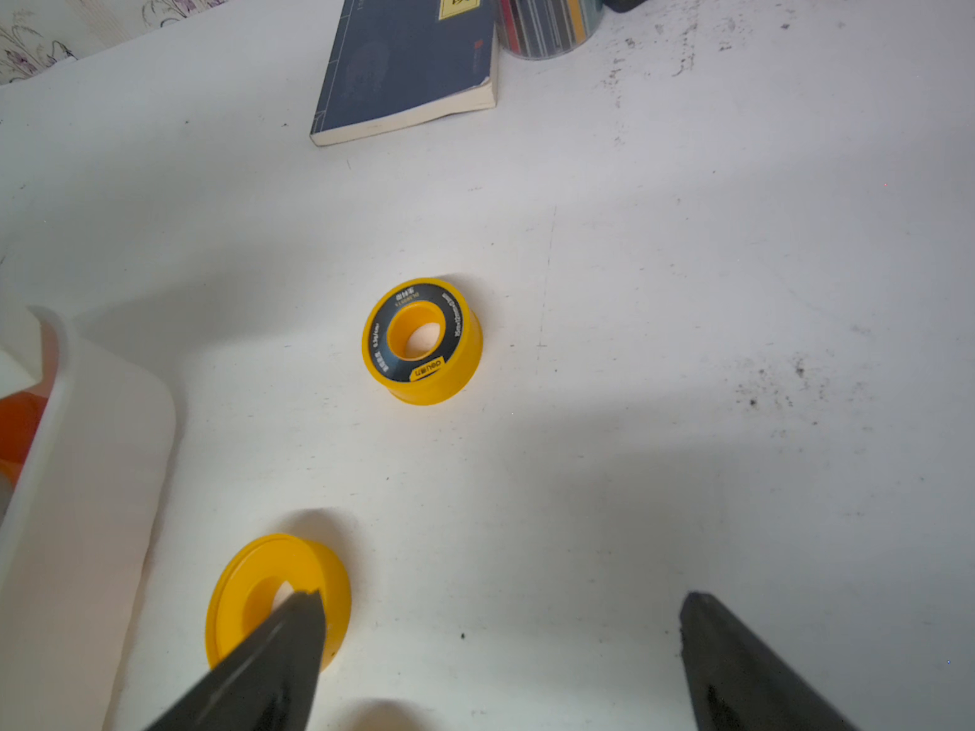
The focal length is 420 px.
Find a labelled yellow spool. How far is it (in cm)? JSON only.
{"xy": [418, 368], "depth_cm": 18.9}
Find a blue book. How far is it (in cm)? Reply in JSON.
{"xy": [410, 72], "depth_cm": 28.2}
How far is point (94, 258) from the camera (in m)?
0.32
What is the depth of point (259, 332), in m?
0.25
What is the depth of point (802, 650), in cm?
13.7
